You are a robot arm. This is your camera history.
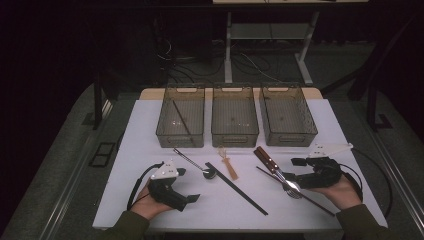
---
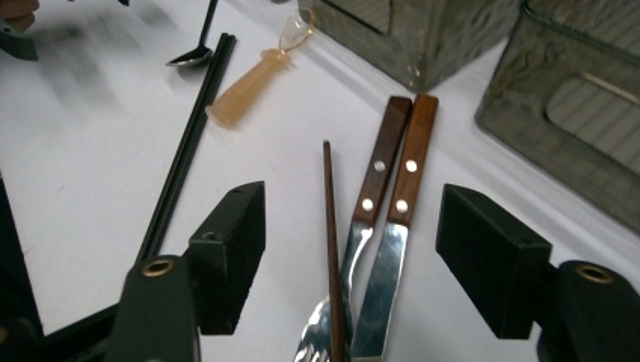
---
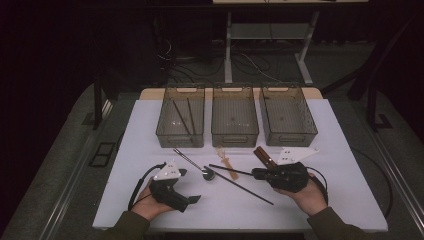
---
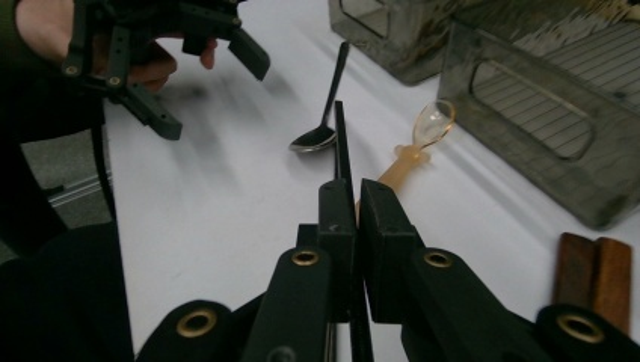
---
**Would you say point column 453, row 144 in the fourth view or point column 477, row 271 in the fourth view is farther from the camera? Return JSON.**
{"answer": "point column 453, row 144 in the fourth view"}

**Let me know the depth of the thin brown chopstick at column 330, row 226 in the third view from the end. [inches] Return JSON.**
{"answer_in": 7.1}

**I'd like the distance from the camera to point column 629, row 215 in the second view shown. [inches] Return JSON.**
{"answer_in": 6.5}

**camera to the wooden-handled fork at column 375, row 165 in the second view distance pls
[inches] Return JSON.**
{"answer_in": 7.6}

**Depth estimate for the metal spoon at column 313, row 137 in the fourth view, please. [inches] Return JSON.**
{"answer_in": 10.2}

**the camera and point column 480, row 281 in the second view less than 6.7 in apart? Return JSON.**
{"answer": true}

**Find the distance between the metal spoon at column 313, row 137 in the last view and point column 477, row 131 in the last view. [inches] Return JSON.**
{"answer_in": 4.9}

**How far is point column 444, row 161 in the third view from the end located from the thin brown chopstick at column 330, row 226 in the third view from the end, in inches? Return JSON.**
{"answer_in": 3.3}

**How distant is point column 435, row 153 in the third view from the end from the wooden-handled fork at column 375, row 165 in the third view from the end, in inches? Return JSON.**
{"answer_in": 1.7}

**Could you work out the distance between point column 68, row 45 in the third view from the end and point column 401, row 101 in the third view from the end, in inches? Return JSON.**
{"answer_in": 12.8}

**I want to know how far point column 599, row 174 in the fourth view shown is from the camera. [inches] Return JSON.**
{"answer_in": 6.9}

